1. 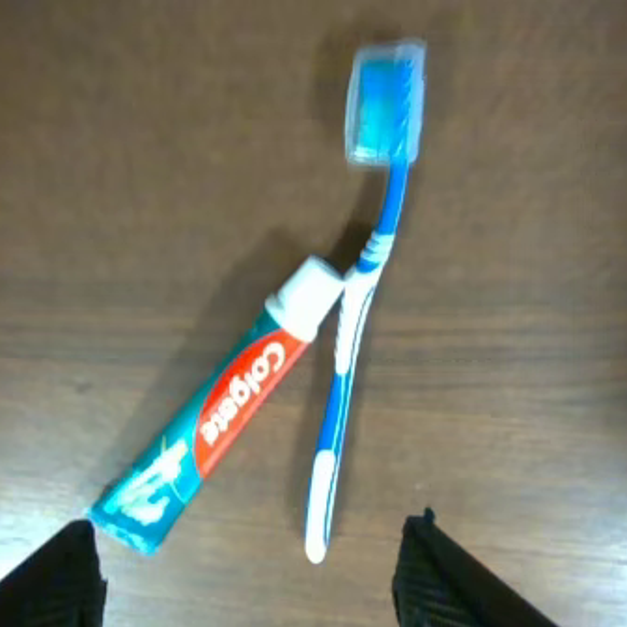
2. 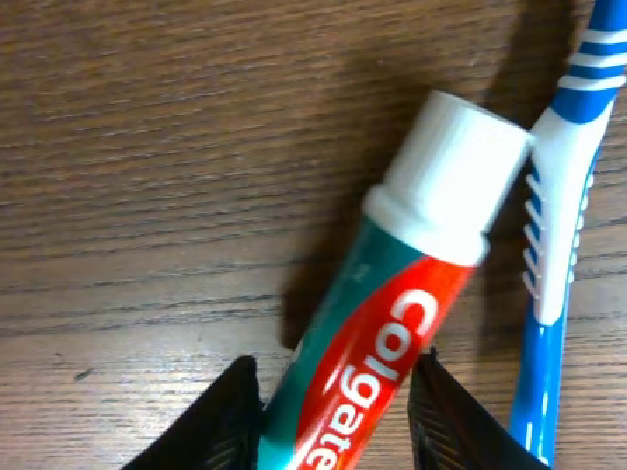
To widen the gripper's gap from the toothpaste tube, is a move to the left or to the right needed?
left
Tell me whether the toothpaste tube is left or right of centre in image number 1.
left
